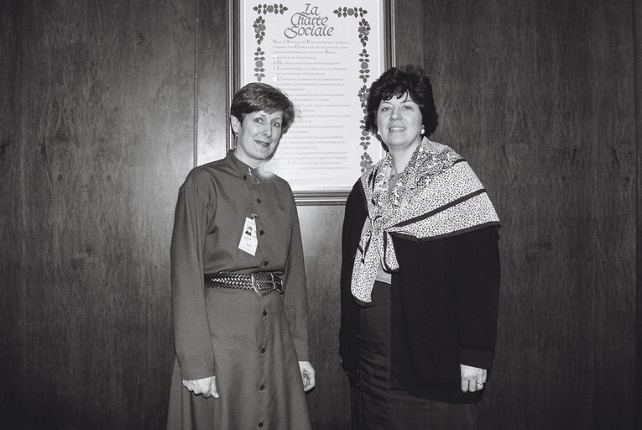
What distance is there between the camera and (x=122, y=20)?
1.96 meters

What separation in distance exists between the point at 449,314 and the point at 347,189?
0.84 m

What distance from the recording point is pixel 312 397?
196 cm

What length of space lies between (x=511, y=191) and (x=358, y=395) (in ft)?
4.04

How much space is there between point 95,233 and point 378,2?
5.84 ft

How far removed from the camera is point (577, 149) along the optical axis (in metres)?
2.03

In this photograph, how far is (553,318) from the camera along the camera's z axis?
2.00 meters

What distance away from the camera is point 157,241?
1955 millimetres

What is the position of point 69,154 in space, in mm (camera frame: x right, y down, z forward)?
(-1206, -287, 1937)

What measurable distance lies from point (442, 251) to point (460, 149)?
85cm

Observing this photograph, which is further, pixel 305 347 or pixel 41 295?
pixel 41 295

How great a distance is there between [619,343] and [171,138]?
7.99ft

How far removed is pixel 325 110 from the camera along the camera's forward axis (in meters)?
1.98

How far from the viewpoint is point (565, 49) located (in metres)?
2.04

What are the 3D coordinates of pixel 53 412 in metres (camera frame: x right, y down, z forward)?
(-1.26, 0.93, 1.91)

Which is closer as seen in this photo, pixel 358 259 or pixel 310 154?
pixel 358 259

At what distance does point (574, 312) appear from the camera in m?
2.01

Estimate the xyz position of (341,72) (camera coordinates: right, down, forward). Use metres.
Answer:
(0.10, -0.70, 1.99)

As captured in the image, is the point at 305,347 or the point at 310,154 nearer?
the point at 305,347

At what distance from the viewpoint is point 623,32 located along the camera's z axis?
2049mm

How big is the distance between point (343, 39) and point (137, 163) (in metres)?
1.17
